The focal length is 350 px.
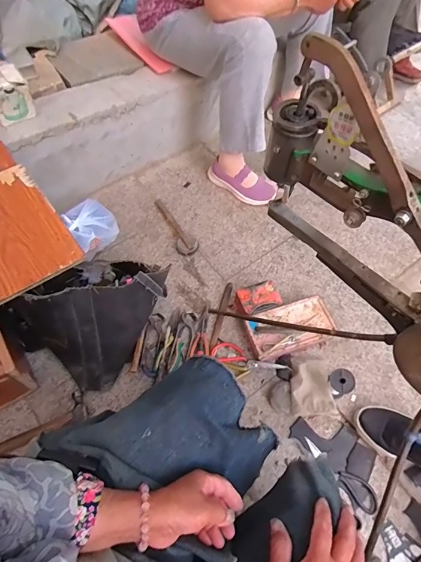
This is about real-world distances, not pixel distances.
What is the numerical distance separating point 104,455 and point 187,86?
117.8 centimetres

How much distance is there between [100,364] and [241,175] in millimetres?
768

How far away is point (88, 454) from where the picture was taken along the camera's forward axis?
1.453 feet

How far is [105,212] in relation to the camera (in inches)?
44.29

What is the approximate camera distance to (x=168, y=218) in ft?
4.01

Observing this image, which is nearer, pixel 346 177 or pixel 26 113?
pixel 346 177

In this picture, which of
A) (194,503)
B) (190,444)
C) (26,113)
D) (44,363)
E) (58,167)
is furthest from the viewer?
(58,167)

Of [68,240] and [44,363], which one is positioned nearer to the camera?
[68,240]

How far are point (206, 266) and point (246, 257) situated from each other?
13.6 cm

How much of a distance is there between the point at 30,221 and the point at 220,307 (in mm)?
546

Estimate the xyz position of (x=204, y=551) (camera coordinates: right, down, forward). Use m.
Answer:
(-0.007, 0.326, 0.425)

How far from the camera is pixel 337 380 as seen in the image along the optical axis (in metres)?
0.85

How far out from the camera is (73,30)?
1291 mm

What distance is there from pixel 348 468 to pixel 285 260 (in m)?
0.59

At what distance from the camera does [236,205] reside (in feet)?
4.11

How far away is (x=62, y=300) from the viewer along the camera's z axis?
30.35 inches

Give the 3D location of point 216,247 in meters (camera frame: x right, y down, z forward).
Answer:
(0.019, -0.112, 1.162)

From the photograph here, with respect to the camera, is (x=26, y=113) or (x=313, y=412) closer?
(x=313, y=412)

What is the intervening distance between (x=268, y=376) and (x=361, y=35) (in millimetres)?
1222

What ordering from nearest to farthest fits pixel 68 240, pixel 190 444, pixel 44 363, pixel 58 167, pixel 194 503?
pixel 194 503
pixel 190 444
pixel 68 240
pixel 44 363
pixel 58 167

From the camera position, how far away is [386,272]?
110.1 cm

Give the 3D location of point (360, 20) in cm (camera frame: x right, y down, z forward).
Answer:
(52.2, -90.3, 122.3)

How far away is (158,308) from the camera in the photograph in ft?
3.37
